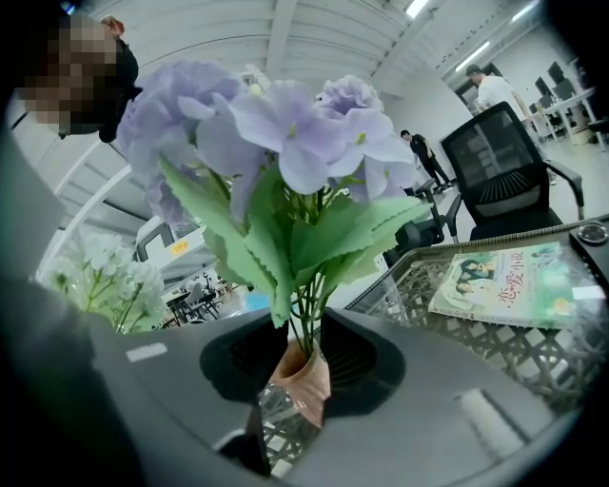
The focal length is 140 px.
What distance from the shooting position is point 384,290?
31.9 centimetres

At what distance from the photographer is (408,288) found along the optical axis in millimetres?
280

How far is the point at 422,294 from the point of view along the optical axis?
238 mm

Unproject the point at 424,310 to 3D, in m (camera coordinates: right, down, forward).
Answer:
(0.206, 0.125, 0.195)

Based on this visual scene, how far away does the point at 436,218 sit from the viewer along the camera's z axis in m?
0.696

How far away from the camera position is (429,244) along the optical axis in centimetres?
69.0

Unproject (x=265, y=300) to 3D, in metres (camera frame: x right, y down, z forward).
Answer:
(-0.175, 0.256, 0.568)

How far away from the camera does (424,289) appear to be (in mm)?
246

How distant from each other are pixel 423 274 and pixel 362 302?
0.557 ft

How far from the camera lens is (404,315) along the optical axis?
21.5 centimetres

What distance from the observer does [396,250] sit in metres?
0.778

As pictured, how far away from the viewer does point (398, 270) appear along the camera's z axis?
36.4 centimetres

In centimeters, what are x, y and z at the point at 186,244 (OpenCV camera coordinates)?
(-35.8, 1.7, 35.6)
